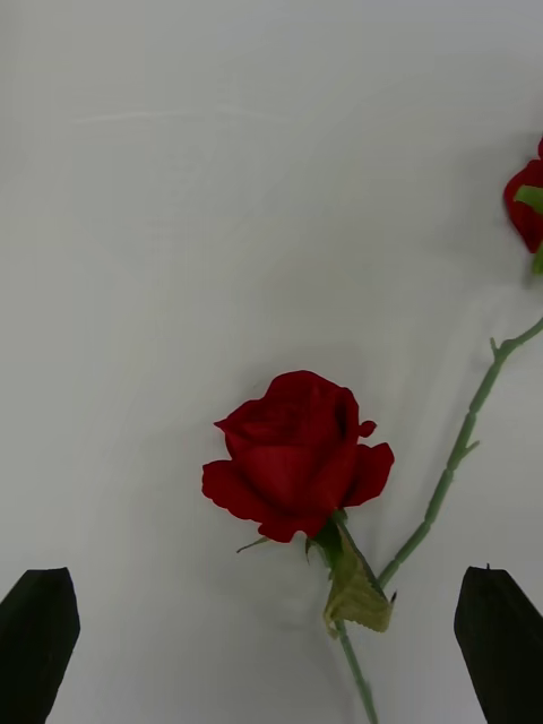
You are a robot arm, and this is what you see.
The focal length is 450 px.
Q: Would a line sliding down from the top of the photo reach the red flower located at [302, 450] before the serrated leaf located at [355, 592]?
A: Yes
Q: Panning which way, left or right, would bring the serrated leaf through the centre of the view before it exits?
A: Right
